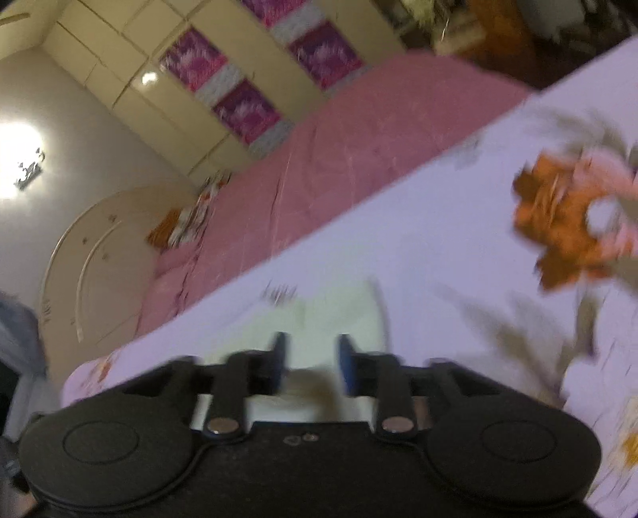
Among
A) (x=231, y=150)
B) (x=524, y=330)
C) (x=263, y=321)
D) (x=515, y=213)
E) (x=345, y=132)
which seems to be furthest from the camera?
(x=231, y=150)

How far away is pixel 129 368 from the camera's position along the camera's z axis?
16.98 inches

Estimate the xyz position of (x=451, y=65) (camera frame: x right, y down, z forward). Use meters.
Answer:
(0.582, -0.886, 0.937)

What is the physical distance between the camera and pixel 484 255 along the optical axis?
16.9 cm

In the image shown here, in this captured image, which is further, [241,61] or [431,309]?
[241,61]

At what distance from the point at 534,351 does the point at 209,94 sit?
99.61 inches

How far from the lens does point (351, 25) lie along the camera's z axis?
5.391 feet

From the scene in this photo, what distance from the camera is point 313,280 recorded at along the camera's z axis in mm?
258

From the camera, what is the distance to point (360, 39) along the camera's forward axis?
1.729 metres

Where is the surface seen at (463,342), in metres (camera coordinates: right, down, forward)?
(0.084, 0.039, 0.150)

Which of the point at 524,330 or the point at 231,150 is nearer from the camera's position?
the point at 524,330

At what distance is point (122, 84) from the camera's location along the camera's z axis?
1705mm

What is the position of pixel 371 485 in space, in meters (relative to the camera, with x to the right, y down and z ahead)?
(0.010, 0.038, 0.043)

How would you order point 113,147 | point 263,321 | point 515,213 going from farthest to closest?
point 113,147 → point 263,321 → point 515,213

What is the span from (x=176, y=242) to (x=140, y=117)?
1.333 meters

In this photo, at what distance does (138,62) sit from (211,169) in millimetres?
1219

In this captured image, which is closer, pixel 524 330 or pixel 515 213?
pixel 524 330

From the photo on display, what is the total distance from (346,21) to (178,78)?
1369mm

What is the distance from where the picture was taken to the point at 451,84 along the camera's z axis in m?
0.844

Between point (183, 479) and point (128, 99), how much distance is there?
2.795 meters

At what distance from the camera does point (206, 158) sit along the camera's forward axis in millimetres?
2341

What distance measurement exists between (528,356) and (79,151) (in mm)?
2423

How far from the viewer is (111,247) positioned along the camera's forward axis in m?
1.470
